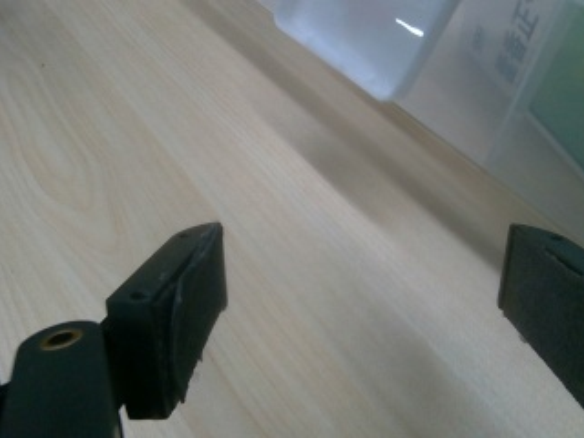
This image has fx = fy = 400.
(1) Is the spot at (x=203, y=148) less than 400 mm from the camera?
Solution: yes
(2) Estimate the distance that separates the spot at (x=93, y=24) and the spot at (x=429, y=176). Roughly is fine.
Solution: about 234 mm
(3) Which is the closer of the two, the spot at (x=135, y=300) or the spot at (x=444, y=276)?
Solution: the spot at (x=135, y=300)
(4) Estimate the depth separation of the spot at (x=93, y=24) relative to the spot at (x=429, y=176). Roughly is fine.
Solution: about 83 mm
